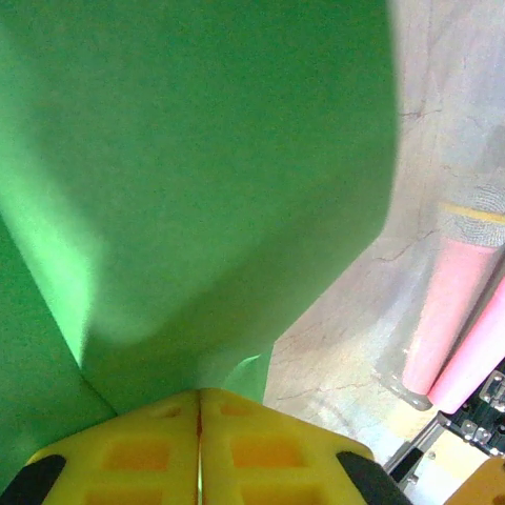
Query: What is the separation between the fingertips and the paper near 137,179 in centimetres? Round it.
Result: I'd put it at 6 centimetres.
